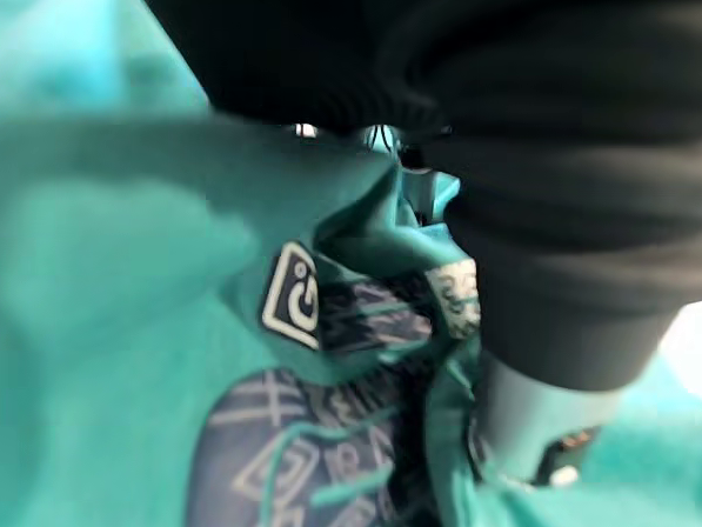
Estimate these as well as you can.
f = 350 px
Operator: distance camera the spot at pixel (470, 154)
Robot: 8.9 centimetres
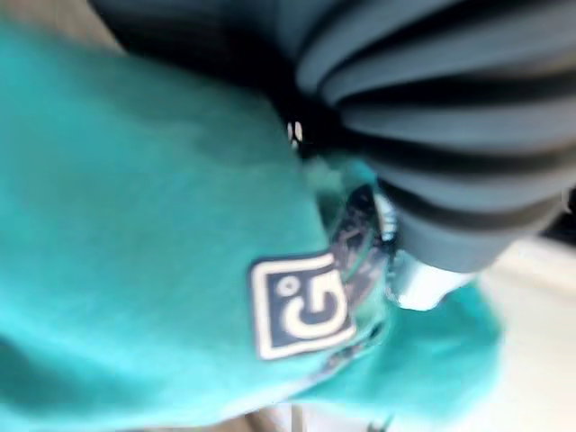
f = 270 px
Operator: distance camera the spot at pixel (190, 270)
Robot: 6.2 centimetres
